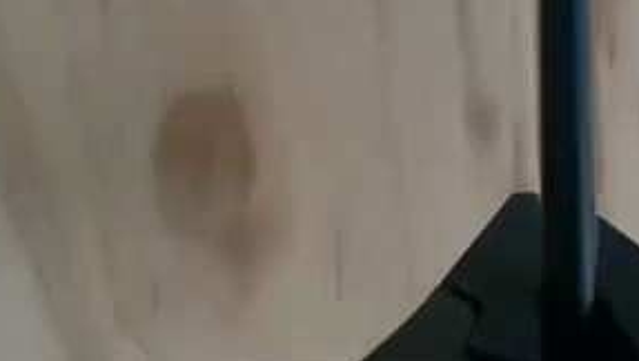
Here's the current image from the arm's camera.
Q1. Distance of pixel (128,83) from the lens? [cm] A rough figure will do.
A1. Approximately 12 centimeters

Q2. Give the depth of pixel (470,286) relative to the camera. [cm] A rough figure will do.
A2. Approximately 7 centimeters

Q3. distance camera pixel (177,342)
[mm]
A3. Approximately 138 millimeters

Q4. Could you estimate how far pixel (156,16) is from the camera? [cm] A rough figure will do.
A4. Approximately 12 centimeters

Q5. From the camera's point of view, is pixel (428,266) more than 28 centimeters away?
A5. No

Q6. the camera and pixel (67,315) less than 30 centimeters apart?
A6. Yes

